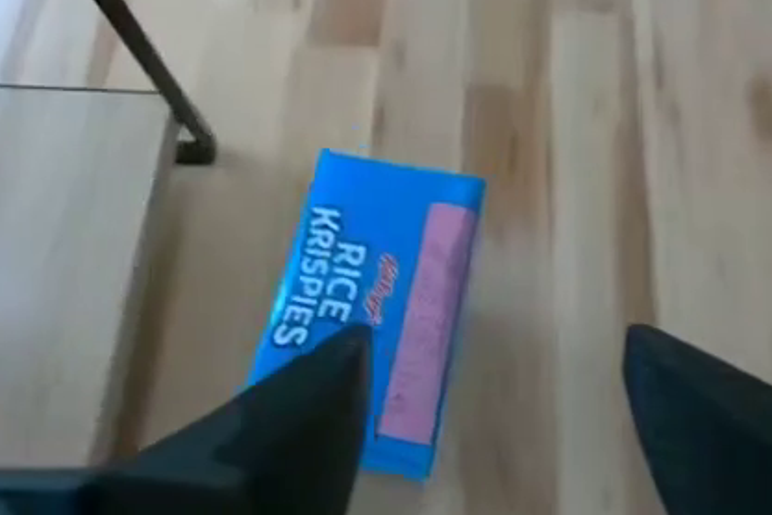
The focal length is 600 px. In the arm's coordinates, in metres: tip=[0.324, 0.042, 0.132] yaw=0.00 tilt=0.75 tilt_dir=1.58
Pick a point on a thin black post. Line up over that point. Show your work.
Thin black post: at (195, 150)
Spot straight below the gripper: (482, 436)
Error right in the picture ≈ -0.131 m
Error up in the picture ≈ 0.126 m
Picture right, in the arm's axes = (cos(yaw), sin(yaw)) = (cos(0.00), sin(0.00)) = (1.000, 0.000)
Picture up, in the arm's axes = (-sin(yaw), cos(yaw)) = (0.000, 1.000)
Move = error right * picture right + error up * picture up = -0.131 * (1.000, 0.000) + 0.126 * (0.000, 1.000) = (-0.131, 0.126) m
New position = tip + move = (0.324, 0.042) + (-0.131, 0.126) = (0.193, 0.168) m
Length of the move = sqrt((-0.131)^2 + 0.126^2) = 0.182 m
Already lined up (within 0.02 m)? 0.182 >= 0.02, so no
